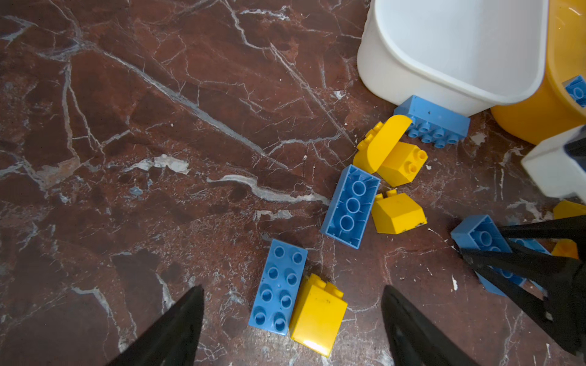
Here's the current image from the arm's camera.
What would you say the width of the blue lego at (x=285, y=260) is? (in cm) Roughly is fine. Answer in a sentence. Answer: From the image, the width of the blue lego at (x=285, y=260) is estimated at 3 cm.
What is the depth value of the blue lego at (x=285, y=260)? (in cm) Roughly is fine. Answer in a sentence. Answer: From the viewpoint of this photo, the blue lego at (x=285, y=260) is 17 cm away.
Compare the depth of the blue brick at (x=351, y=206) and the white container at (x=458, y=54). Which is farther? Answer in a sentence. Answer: Between the white container at (x=458, y=54) and the blue brick at (x=351, y=206), the one that lies farther from the camera is the white container.
